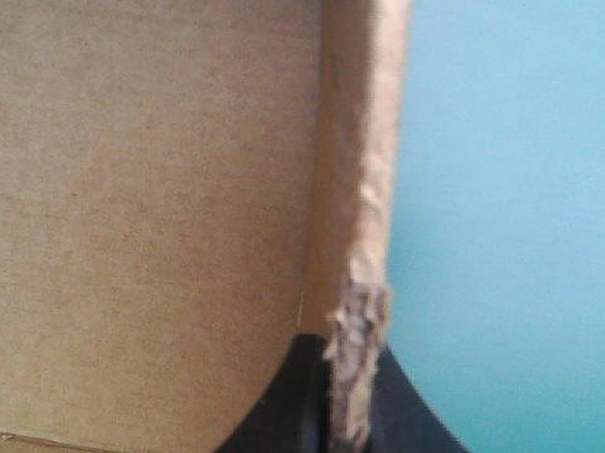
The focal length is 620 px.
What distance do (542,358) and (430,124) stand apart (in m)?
0.104

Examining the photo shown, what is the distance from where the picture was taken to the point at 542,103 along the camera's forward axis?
23.9 cm

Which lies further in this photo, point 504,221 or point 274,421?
point 504,221

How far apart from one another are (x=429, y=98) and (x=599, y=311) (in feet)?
0.355

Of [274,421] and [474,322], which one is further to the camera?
[474,322]

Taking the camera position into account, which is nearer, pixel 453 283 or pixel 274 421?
pixel 274 421

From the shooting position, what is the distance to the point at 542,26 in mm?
234

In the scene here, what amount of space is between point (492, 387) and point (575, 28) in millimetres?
144

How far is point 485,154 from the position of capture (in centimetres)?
24.2

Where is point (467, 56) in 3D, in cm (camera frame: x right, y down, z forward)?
(6.3, -6.5, 23.8)

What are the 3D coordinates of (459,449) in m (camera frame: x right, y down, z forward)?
(0.020, 0.029, 0.080)

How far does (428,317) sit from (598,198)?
0.081 m

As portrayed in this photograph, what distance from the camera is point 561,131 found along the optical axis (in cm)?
24.0

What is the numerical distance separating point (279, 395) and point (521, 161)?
0.179 meters

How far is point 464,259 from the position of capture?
0.813 ft

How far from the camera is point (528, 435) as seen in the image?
25.1cm

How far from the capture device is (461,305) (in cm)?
25.0

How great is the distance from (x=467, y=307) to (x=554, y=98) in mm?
89

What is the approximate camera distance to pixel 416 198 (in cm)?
24.6

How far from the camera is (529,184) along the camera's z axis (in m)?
0.242

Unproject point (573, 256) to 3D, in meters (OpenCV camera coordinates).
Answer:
(0.107, 0.012, 0.244)
